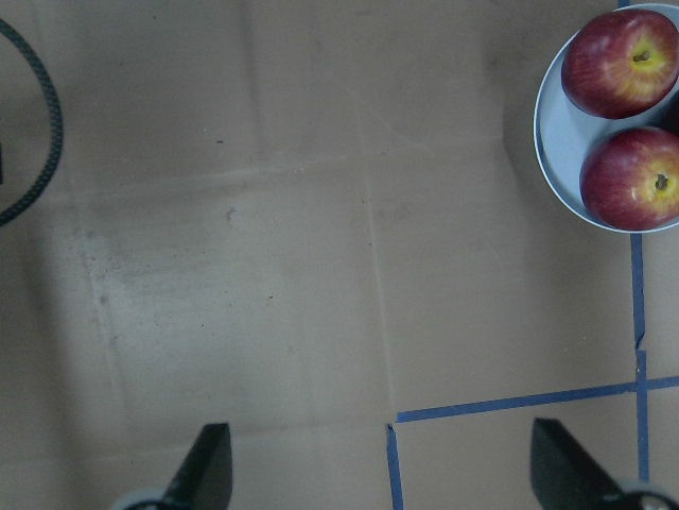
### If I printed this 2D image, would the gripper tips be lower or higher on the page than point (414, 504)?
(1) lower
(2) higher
(2) higher

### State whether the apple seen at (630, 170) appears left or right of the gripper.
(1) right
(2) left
(1) right

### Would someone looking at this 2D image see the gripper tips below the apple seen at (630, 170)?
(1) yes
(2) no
(1) yes

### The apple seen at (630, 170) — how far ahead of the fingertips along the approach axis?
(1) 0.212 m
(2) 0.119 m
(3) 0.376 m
(1) 0.212 m

